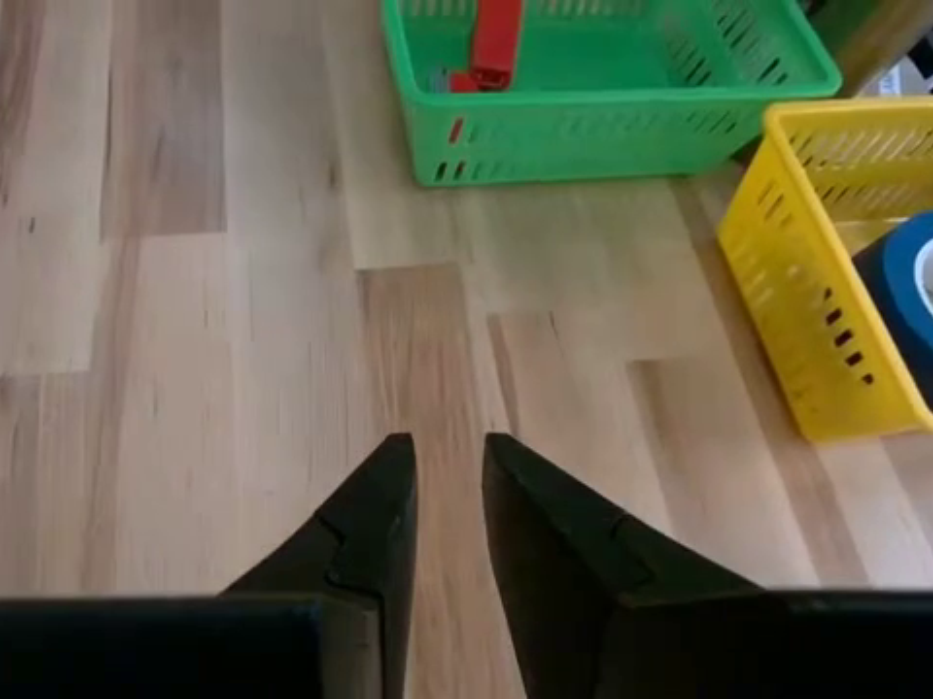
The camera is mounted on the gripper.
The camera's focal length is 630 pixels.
In the camera view, which way is the green basket at column 689, row 98 from the yellow basket at column 865, row 162: left or right?
Answer:
left
What's the vertical direction in the image for the gripper to retreat from the green basket at column 689, row 98?
Answer:
down
